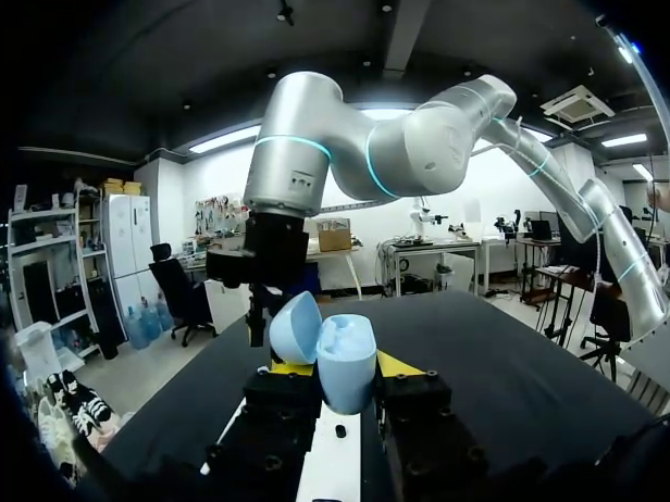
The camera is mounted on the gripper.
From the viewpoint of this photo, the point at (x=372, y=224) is 303.8 cm away.
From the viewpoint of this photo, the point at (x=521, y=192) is 270.3 cm away.
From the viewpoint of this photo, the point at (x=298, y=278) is 26.4 cm away.
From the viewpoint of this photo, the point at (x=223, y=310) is 207.1 cm away.
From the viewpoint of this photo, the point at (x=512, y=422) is 14.0 cm away.
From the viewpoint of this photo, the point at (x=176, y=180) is 314.8 cm away.
